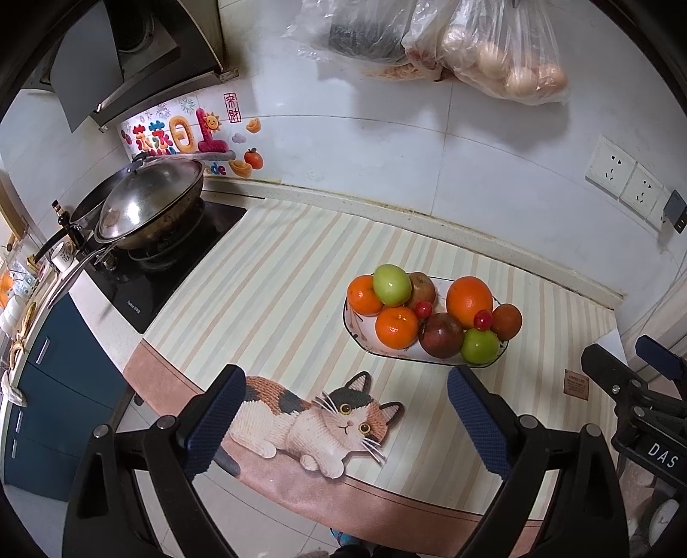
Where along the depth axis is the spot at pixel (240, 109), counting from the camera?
I'd estimate 18.3 inches.
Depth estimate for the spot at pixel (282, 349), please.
It's 16.0 inches away.
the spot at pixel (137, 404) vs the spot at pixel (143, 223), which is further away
I'd go with the spot at pixel (137, 404).
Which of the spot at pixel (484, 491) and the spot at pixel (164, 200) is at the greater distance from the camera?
The spot at pixel (164, 200) is the farther one.
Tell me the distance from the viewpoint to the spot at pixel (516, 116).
Maybe 10.9 inches.
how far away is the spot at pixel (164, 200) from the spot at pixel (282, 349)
Estimated: 15.2 inches.
